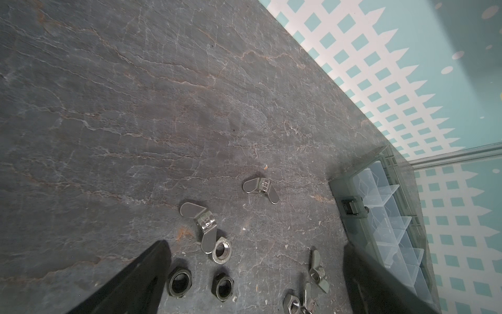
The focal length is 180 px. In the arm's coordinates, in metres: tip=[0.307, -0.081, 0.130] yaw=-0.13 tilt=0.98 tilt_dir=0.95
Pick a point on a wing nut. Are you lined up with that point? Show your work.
Wing nut: pixel (203, 225)
Going straight down, the gripper lands at: (187, 238)
Offset right in the picture ≈ 0.011 m
Offset up in the picture ≈ 0.011 m
Picture right, in the arm's axes = (cos(yaw), sin(yaw)) = (cos(-0.13), sin(-0.13)) = (0.992, -0.130)
Picture up, in the arm's axes = (-sin(yaw), cos(yaw)) = (0.130, 0.992)
Move = offset right × picture right + offset up × picture up = 0.011 × (0.992, -0.130) + 0.011 × (0.130, 0.992) = (0.012, 0.009) m
Target = tip + move = (0.307, -0.081) + (0.012, 0.009) = (0.319, -0.072) m
Length of the move = √(0.012² + 0.009²) = 0.015 m
Lined up (within 0.02 m)? 0.015 < 0.02, so yes
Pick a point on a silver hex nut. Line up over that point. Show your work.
Silver hex nut: pixel (221, 250)
Going straight down, the gripper lands at: (187, 238)
Offset right in the picture ≈ 0.040 m
Offset up in the picture ≈ -0.014 m
Picture right, in the arm's axes = (cos(yaw), sin(yaw)) = (cos(-0.13), sin(-0.13)) = (0.992, -0.130)
Picture up, in the arm's axes = (-sin(yaw), cos(yaw)) = (0.130, 0.992)
Move = offset right × picture right + offset up × picture up = 0.040 × (0.992, -0.130) + (-0.014) × (0.130, 0.992) = (0.038, -0.019) m
Target = tip + move = (0.307, -0.081) + (0.038, -0.019) = (0.345, -0.100) m
Length of the move = √(0.038² + (-0.019)²) = 0.042 m
Lined up already (within 0.02 m)? 0.042 ≥ 0.02, so no
